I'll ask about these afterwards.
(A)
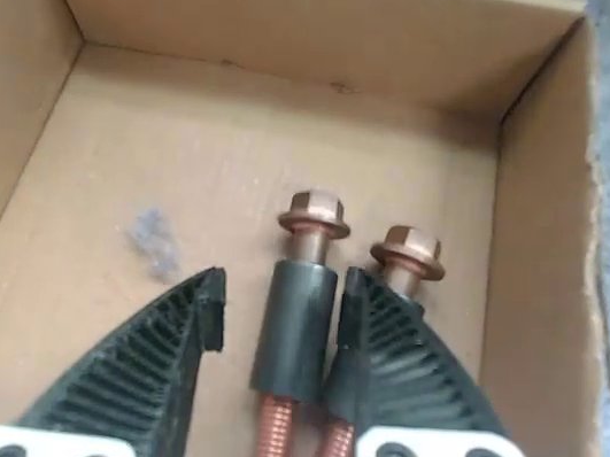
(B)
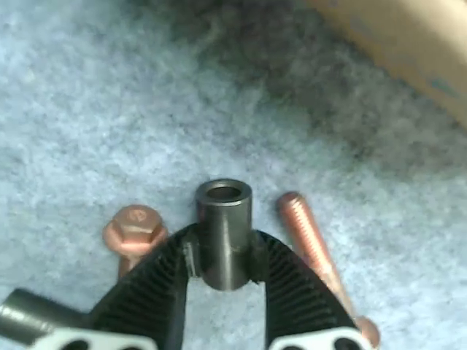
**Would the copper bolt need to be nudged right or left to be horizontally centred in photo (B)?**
right

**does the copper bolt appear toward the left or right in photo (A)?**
right

